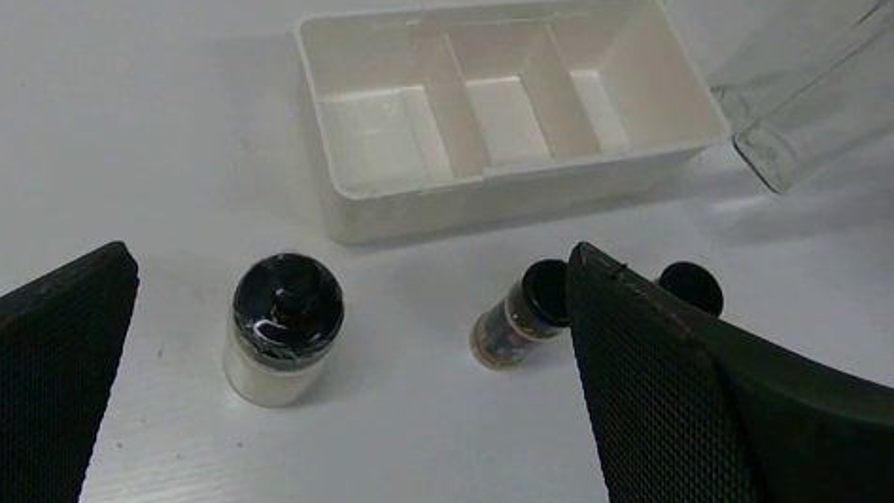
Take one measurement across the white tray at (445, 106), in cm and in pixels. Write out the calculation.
Actual span ≈ 15.8 cm
Edges: (500, 5), (530, 215)
Span in the image = √((530 − 500)² + (215 − 5)²) = 212 px
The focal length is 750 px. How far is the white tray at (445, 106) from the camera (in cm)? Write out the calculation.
Depth = focal length × actual span / span in the image = 750 × 15.8 / 212 = 55.9 cm
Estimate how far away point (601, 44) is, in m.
0.616
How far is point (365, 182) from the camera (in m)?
0.551
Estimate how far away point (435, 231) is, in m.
0.545
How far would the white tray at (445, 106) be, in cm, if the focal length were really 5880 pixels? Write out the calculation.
Depth = focal length × actual span / span in the image = 5880 × 15.8 / 212 = 438.2 cm
